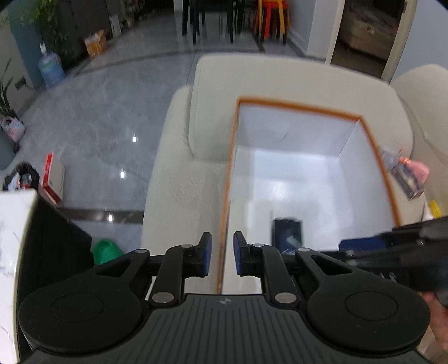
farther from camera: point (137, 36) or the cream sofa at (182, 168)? Point (137, 36).
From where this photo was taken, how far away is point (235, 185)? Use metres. 0.352 meters.
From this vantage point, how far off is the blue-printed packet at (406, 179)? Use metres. 0.340 meters.
